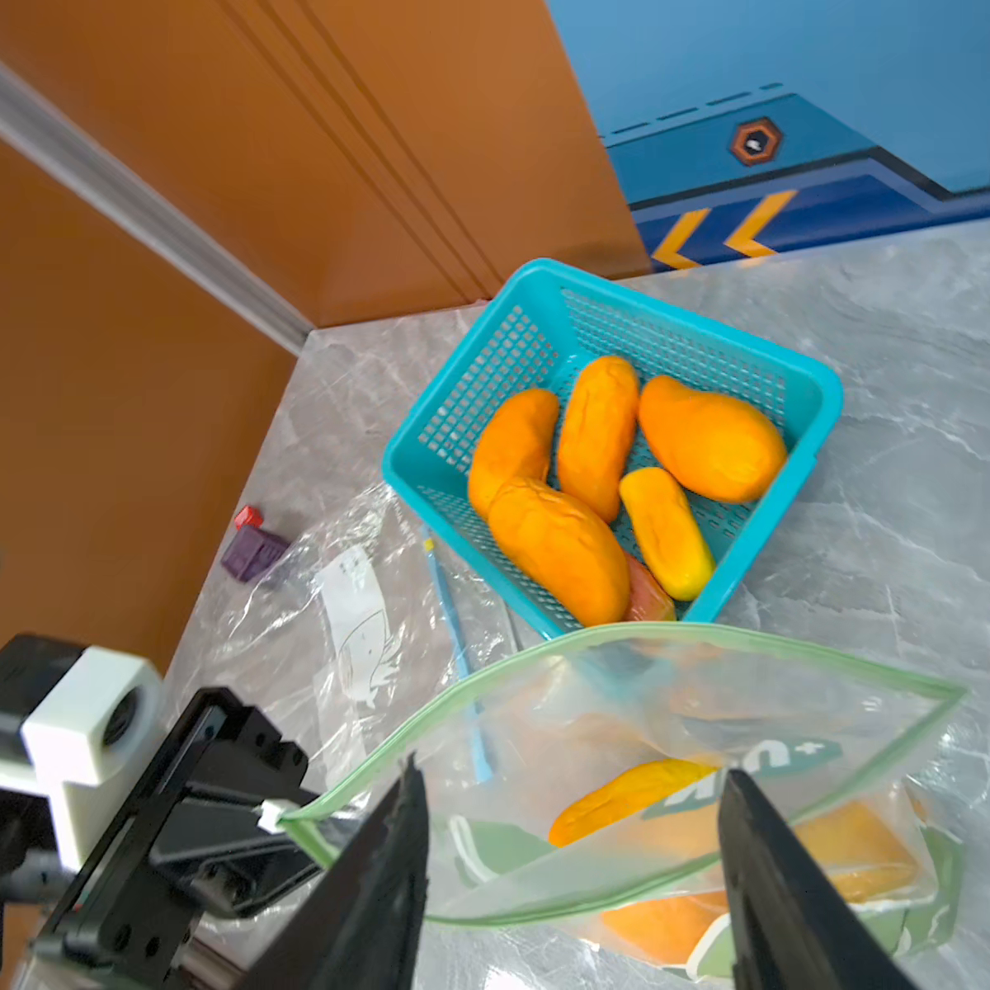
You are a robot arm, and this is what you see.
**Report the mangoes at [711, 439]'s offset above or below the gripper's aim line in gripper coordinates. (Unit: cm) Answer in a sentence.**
In gripper coordinates, the vertical correction needed to align with the mangoes at [711, 439] is 7.9 centimetres down.

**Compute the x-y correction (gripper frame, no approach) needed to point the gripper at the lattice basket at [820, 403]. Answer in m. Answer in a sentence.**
The in-plane displacement from the gripper axis to the lattice basket at [820, 403] amounts to 0.169 metres to the right and 0.038 metres down.

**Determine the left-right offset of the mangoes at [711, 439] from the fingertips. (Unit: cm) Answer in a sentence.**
Measured left/right from the fingertips, the mangoes at [711, 439] sits 10.6 centimetres to the right.

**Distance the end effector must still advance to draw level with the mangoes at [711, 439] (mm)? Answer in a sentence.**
The remaining forward travel before the fingers are even with the mangoes at [711, 439] is 347 millimetres.

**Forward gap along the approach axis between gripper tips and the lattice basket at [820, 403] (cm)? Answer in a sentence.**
The gripper's remaining advance to be level with the lattice basket at [820, 403] is 30.9 centimetres.

